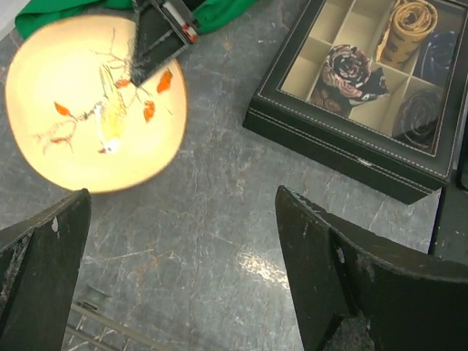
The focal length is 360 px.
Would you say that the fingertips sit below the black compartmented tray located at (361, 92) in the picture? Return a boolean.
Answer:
true
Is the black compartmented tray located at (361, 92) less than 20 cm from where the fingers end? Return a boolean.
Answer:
false
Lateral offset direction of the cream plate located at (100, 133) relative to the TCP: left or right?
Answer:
left
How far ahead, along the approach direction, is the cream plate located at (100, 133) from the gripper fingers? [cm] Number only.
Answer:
20.7
